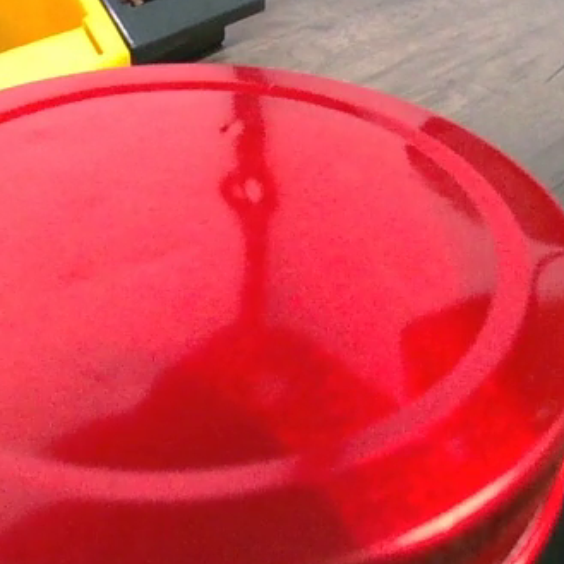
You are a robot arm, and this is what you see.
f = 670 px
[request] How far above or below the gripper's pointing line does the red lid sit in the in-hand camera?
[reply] The TCP, moving up or down in the tool frame to center on the red lid, needs to go 4.6 centimeters up.
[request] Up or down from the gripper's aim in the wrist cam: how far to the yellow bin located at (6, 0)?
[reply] Viewed through the wrist-mounted camera, the yellow bin is displaced vertically from the gripper's boresight by 5.3 centimeters up.
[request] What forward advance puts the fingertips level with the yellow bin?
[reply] Only counting the approach direction, the yellow bin is forward of the fingertip plane by 31.2 centimeters.
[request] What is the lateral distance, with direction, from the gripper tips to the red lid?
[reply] To line the gripper up with the red lid, it needs to move 0.5 centimeters to the right.
